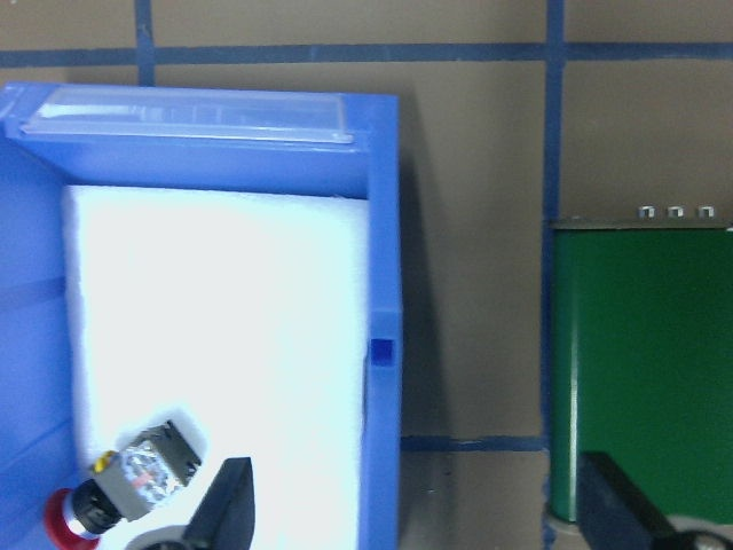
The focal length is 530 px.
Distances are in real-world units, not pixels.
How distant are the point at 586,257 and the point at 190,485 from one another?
25.2cm

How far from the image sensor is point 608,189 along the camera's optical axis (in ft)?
1.033

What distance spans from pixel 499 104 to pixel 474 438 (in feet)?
0.667

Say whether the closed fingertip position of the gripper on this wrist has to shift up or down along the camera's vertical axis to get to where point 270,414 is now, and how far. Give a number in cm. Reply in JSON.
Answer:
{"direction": "down", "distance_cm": 2.1}

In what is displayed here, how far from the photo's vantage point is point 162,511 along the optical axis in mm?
312

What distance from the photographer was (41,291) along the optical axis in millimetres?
282

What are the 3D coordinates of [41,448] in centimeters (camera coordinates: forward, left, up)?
(28.4, 17.6, -9.2)

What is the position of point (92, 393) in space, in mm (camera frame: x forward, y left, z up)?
(305, 159, -67)

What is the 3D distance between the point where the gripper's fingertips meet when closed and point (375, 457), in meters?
0.038

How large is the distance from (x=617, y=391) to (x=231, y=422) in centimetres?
20.7

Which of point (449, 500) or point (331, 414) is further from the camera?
point (449, 500)

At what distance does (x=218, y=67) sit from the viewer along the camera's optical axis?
31.0cm

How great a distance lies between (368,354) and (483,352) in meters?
0.153

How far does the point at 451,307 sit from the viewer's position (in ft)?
1.063

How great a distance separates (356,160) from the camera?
0.255 metres

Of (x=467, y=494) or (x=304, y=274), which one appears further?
(x=467, y=494)

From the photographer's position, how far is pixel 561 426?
0.270 meters

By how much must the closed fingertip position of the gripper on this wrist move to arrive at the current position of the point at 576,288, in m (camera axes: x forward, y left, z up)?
(0.094, -0.087, 0.052)

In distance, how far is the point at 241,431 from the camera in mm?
307

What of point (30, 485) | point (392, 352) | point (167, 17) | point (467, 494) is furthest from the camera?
point (467, 494)

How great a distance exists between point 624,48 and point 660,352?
6.93 inches

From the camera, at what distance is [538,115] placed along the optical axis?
0.311 metres

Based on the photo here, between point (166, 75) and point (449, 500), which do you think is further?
point (449, 500)

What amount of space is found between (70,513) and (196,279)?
14.1 cm

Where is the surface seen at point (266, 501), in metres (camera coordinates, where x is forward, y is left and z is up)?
(0.311, 0.060, -0.131)

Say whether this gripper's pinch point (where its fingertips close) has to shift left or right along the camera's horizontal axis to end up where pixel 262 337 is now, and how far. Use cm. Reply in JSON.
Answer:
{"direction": "left", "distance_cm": 7.3}

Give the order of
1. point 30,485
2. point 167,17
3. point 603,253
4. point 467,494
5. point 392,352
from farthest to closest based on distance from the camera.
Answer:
point 467,494, point 167,17, point 30,485, point 603,253, point 392,352
